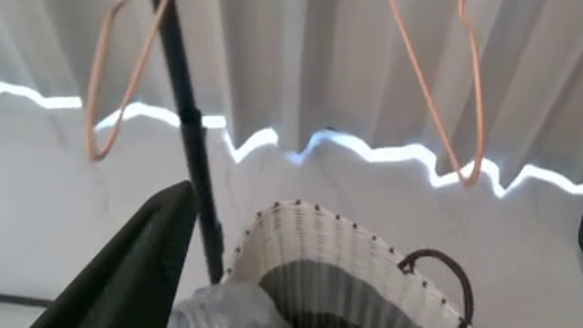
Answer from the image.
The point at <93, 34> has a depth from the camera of 1.42 metres.
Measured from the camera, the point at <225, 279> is 0.77 metres away.
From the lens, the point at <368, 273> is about 0.90 metres away.
